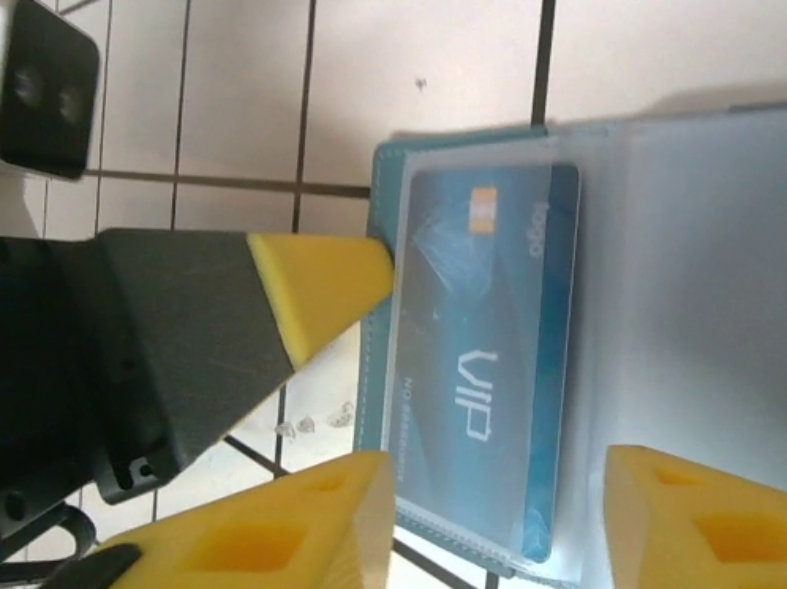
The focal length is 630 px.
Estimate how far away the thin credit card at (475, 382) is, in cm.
14.9
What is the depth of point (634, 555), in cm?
7.6
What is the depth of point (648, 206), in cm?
13.0
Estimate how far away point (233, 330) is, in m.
0.147
